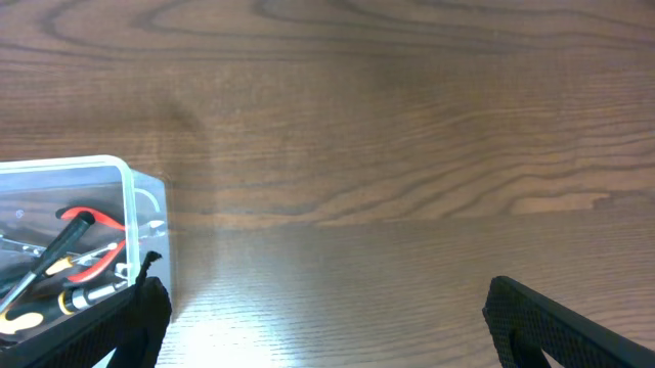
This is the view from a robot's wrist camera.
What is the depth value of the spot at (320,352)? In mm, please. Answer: 357 millimeters, roughly.
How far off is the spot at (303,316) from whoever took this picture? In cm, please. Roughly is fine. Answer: 36 centimeters.
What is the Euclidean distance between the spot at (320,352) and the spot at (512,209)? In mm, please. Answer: 269 millimeters
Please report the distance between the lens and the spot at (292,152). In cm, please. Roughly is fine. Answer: It's roughly 38 centimeters from the lens.
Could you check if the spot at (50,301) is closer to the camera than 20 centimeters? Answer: no
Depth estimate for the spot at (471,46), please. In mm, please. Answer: Looks like 396 millimeters.
